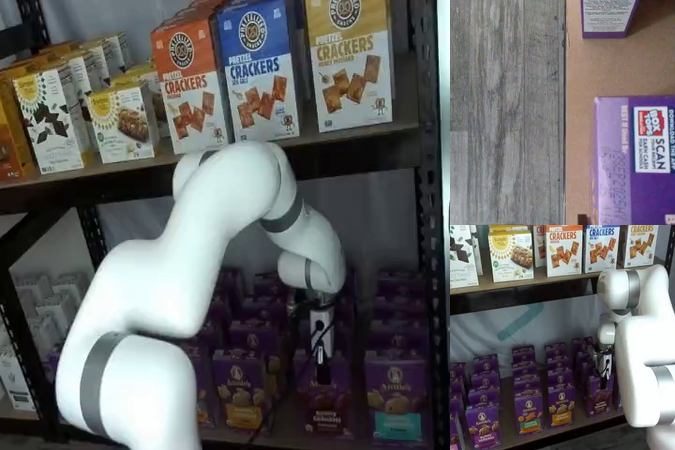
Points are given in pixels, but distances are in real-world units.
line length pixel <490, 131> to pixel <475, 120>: 0.025 metres
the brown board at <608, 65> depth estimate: 0.312 metres
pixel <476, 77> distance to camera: 0.395 metres
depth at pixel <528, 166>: 0.381 metres
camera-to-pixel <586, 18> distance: 0.261 metres
